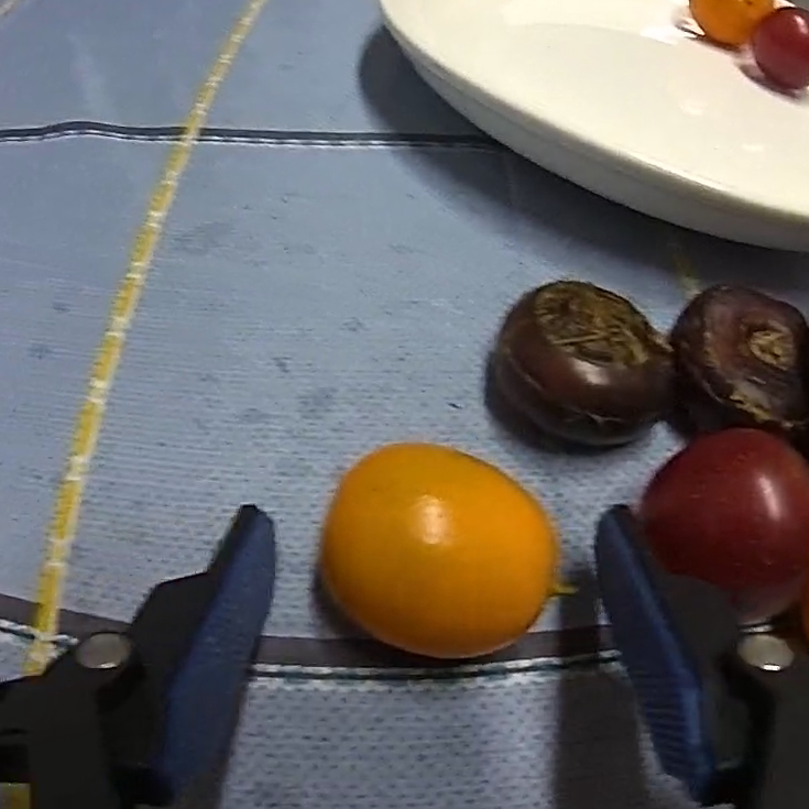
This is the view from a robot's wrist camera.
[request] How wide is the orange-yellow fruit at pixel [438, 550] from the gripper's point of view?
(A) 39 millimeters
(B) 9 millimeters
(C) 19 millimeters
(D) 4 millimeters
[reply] (A) 39 millimeters
